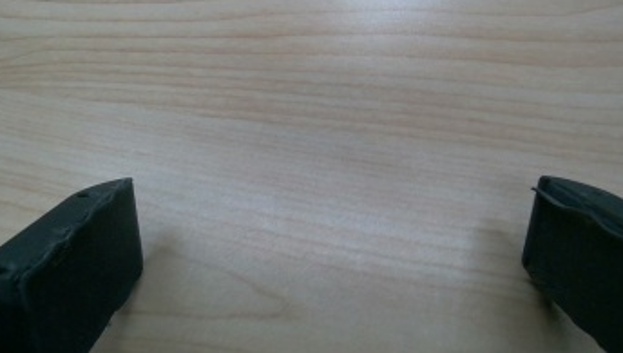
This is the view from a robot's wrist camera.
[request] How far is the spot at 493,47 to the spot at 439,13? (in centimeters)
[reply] 2.2 centimeters
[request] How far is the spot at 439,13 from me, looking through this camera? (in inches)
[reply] 5.3 inches
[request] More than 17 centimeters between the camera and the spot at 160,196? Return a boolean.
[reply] false
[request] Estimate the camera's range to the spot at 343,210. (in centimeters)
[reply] 10.3 centimeters
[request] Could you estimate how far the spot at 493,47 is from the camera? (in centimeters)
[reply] 12.9 centimeters
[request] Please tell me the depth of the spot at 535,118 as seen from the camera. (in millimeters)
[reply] 117 millimeters
